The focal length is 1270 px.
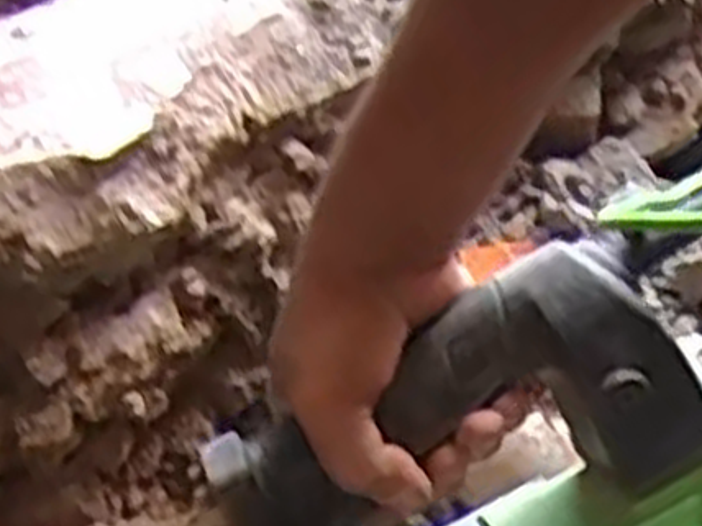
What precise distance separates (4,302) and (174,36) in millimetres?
194

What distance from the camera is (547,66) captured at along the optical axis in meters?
0.447

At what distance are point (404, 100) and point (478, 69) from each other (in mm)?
28

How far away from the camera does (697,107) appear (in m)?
1.044

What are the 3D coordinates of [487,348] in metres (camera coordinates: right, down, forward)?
(0.053, 0.033, 0.501)

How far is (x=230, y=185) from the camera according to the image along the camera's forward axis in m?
0.724

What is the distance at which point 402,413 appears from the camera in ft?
1.639

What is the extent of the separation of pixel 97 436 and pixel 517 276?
0.920 ft

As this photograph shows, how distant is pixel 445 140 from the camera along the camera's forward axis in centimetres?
46.4

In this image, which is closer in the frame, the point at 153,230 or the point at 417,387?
the point at 417,387

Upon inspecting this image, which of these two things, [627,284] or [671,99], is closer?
[627,284]

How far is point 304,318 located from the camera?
1.572 feet

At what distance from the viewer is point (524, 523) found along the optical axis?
55.3 cm

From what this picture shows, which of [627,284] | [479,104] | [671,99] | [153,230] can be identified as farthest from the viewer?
[671,99]

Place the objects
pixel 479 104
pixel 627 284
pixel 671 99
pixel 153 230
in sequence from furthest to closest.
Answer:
pixel 671 99
pixel 153 230
pixel 627 284
pixel 479 104

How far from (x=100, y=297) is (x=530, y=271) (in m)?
0.259

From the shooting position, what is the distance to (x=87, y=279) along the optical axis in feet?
2.127

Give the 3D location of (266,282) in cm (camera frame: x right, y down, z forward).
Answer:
(-5.1, 1.2, 75.5)

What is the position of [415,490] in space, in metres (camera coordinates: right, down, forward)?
(0.025, 0.088, 0.493)

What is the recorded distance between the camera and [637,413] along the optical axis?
50.0 cm

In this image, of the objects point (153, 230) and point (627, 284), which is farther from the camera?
point (153, 230)

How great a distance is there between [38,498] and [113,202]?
170 millimetres

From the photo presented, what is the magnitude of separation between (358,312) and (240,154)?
10.64 inches
